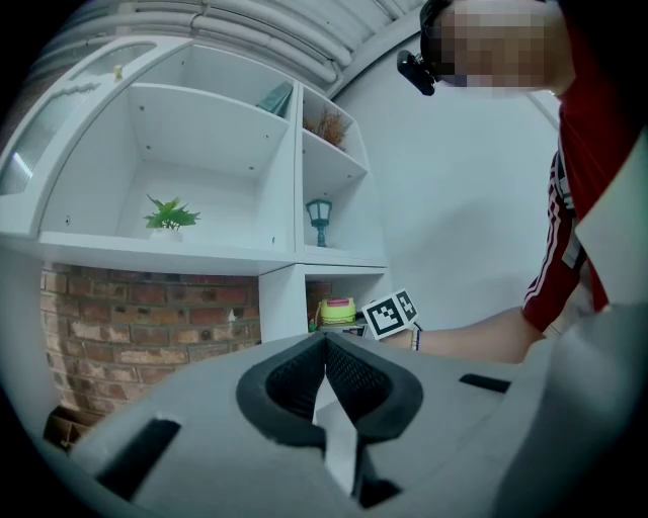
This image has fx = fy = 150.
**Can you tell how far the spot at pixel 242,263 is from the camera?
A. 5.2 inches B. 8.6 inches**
B.

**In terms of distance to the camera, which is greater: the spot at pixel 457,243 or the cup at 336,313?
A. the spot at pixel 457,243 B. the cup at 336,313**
A.

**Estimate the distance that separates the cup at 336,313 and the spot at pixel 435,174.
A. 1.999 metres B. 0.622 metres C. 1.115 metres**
B.

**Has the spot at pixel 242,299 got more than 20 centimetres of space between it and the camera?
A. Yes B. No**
A.

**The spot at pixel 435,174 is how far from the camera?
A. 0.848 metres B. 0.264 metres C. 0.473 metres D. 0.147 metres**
C.

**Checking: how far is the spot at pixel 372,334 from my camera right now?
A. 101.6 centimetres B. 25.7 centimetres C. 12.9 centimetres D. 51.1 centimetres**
B.

